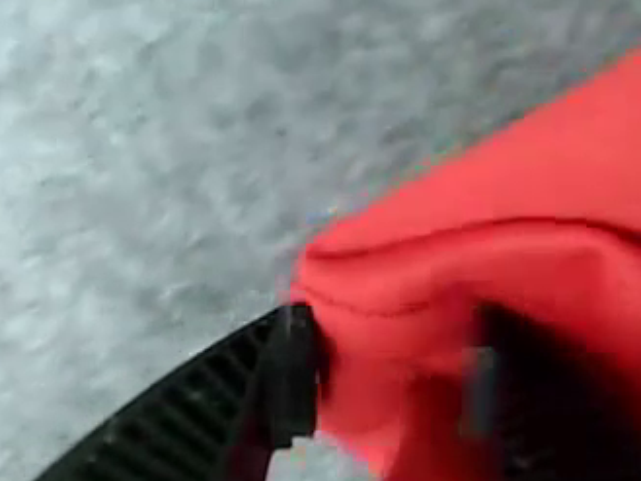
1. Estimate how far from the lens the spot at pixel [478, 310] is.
12.5 cm from the camera.
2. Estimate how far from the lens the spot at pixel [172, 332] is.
13.8 cm from the camera.
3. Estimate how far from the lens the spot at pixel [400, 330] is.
12.9 cm from the camera.
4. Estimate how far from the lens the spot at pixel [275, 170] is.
12.4 cm from the camera.
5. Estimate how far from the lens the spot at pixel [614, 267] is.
11.6 cm from the camera.
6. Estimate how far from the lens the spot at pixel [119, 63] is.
11.8 cm from the camera.
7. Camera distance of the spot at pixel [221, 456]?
That's 10.1 cm.
